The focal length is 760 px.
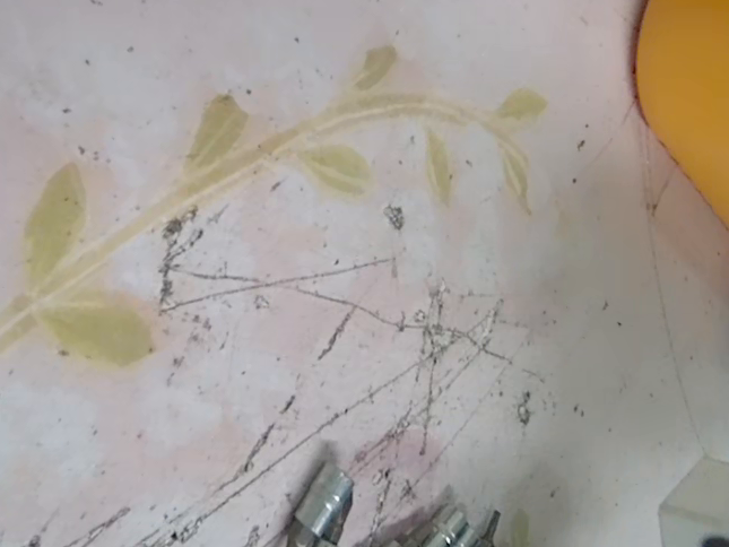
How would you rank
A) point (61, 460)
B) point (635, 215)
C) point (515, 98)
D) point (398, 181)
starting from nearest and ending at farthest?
1. point (61, 460)
2. point (398, 181)
3. point (515, 98)
4. point (635, 215)

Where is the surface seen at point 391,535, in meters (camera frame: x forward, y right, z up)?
(0.269, 0.008, -0.080)

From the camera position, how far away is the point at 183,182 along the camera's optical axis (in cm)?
18.6

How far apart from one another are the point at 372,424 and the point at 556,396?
0.105 metres

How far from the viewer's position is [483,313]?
28.1 cm

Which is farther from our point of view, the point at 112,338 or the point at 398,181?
the point at 398,181

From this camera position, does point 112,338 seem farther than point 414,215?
No

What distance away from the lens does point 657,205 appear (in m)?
0.355

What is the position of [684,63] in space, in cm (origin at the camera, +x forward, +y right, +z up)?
(29.4, 12.4, 7.8)

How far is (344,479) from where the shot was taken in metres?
0.238

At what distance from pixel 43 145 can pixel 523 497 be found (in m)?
0.235

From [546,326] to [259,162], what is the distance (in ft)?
0.510

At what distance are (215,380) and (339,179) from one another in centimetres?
6.3

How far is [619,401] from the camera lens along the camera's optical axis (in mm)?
365

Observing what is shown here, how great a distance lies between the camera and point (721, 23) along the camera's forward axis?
11.02 inches

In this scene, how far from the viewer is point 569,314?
0.321 meters

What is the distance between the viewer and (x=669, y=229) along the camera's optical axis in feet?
1.207

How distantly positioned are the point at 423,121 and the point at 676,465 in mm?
267

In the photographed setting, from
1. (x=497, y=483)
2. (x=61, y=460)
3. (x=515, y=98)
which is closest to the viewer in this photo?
(x=61, y=460)

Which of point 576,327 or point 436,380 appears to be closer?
point 436,380

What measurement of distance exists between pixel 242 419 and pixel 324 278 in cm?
4.3

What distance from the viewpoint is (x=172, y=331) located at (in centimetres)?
19.4

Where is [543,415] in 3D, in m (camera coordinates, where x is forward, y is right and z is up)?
(0.321, 0.072, -0.051)
